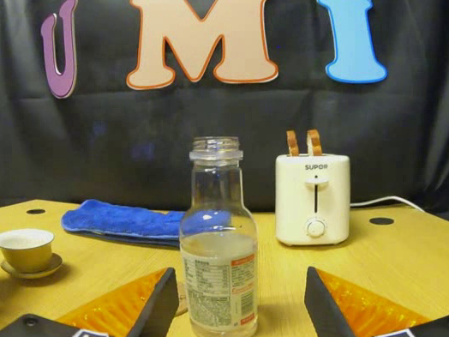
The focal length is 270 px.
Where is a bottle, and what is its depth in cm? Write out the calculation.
Location: (216, 221)
Edges: (180, 240), (257, 239)
Size in the image = √((257 − 180)² + (240 − 239)²) = 77 px
Real size ≈ 6.2 cm
Distance from the camera = focal length × real size / size in the image = 270 × 6.2 / 77 = 21.7 cm
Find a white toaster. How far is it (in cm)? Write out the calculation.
Location: (311, 176)
Edges: (275, 199), (350, 199)
Size in the image = 350 − 275 = 75 px
Real size ≈ 13.8 cm
Distance from the camera = focal length × real size / size in the image = 270 × 13.8 / 75 = 49.7 cm
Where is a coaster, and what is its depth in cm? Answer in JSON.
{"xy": [56, 260], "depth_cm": 31.4}
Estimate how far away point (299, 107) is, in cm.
70.2
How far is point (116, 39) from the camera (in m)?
0.676
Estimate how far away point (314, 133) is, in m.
0.570
